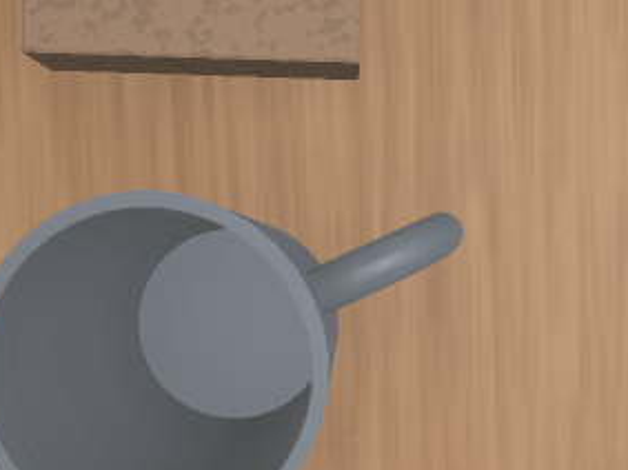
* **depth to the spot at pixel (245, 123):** 0.25 m
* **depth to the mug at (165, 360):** 0.25 m
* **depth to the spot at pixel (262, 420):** 0.23 m
